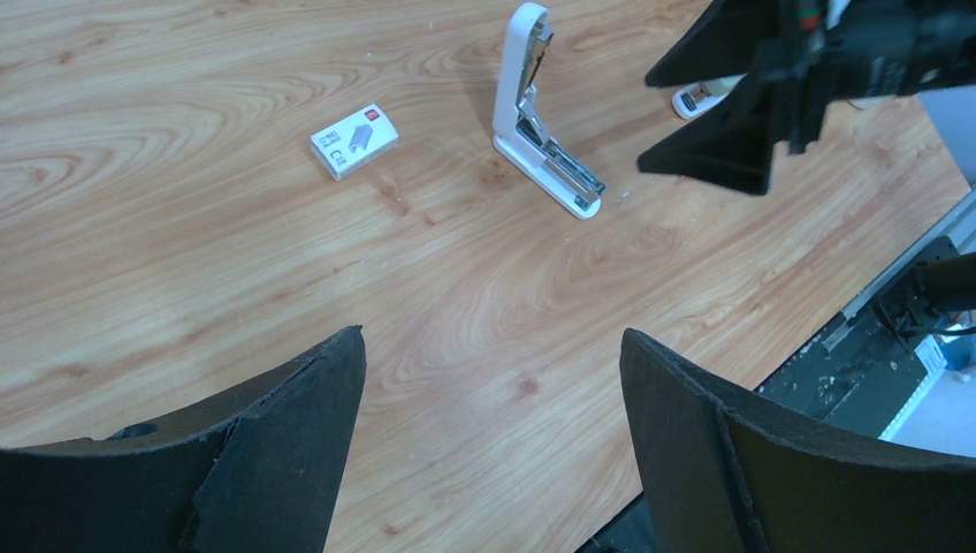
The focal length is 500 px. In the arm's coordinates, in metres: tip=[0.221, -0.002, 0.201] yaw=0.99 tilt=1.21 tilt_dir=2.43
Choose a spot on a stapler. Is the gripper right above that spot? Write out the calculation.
Stapler: at (526, 144)
Going straight down, the gripper lands at: (389, 388)
Error right in the picture ≈ 0.087 m
Error up in the picture ≈ 0.186 m
Picture right, in the arm's axes = (cos(yaw), sin(yaw)) = (cos(0.99), sin(0.99)) = (0.549, 0.836)
Picture up, in the arm's axes = (-sin(yaw), cos(yaw)) = (-0.836, 0.549)
Move = error right × picture right + error up × picture up = 0.087 × (0.549, 0.836) + 0.186 × (-0.836, 0.549) = (-0.108, 0.175) m
Goal = tip + move = (0.221, -0.002) + (-0.108, 0.175) = (0.113, 0.173) m
Distance to move = √((-0.108)² + 0.175²) = 0.206 m
Lined up (within 0.02 m)? 0.206 ≥ 0.02, so no
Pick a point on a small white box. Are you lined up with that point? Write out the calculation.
Small white box: at (360, 137)
Going straight down, the gripper lands at: (389, 388)
Error right in the picture ≈ -0.036 m
Error up in the picture ≈ 0.166 m
Picture right, in the arm's axes = (cos(yaw), sin(yaw)) = (cos(0.99), sin(0.99)) = (0.549, 0.836)
Picture up, in the arm's axes = (-sin(yaw), cos(yaw)) = (-0.836, 0.549)
Move = error right × picture right + error up × picture up = -0.036 × (0.549, 0.836) + 0.166 × (-0.836, 0.549) = (-0.159, 0.061) m
Goal = tip + move = (0.221, -0.002) + (-0.159, 0.061) = (0.062, 0.059) m
Distance to move = √((-0.159)² + 0.061²) = 0.170 m
Lined up (within 0.02 m)? 0.170 ≥ 0.02, so no
